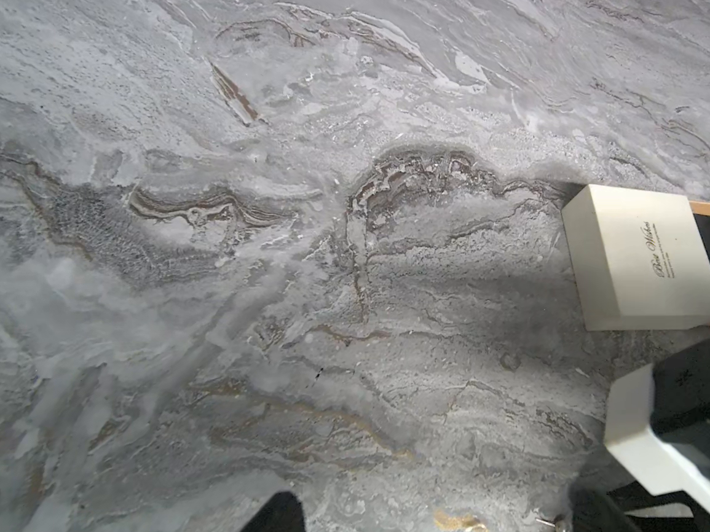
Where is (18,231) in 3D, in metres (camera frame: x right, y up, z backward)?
(-0.161, 0.015, -0.244)

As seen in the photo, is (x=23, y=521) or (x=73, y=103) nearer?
(x=23, y=521)

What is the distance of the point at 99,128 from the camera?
0.895 ft

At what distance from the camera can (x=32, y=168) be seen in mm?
258

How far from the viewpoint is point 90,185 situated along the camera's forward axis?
0.847 feet

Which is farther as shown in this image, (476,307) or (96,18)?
(96,18)

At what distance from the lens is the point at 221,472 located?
0.209 metres

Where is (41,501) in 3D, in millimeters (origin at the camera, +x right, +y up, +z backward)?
(-127, -93, -200)

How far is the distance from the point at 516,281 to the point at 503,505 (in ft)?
0.431

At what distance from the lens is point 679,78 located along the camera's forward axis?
0.388 m

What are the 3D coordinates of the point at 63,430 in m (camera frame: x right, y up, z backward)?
(-0.125, -0.070, -0.211)

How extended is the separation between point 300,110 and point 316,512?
23.1cm

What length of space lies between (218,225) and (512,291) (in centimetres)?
18.5

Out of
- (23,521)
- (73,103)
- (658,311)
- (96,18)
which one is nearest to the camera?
(23,521)

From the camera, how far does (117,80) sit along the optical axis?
0.287 meters

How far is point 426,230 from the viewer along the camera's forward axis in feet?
0.899

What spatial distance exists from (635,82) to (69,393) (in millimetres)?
491

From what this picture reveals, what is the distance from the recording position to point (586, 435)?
23.1cm

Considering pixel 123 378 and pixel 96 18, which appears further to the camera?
pixel 96 18

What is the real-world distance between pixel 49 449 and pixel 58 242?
3.71 inches

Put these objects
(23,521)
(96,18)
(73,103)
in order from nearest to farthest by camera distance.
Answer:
1. (23,521)
2. (73,103)
3. (96,18)

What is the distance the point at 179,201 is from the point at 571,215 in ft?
0.843

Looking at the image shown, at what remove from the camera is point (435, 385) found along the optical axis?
0.769 ft
